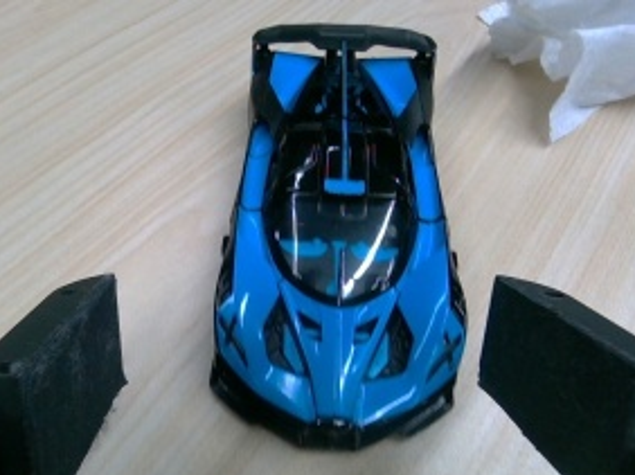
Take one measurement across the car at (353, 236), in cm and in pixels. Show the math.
Physical size ≈ 6.4 cm
Edge pixels: (229, 230), (450, 242)
Apparent size = sqrt((450 - 229)^2 + (242 - 230)^2) = 221 px
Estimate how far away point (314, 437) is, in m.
0.123
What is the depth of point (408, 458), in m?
0.130
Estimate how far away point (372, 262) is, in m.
0.136
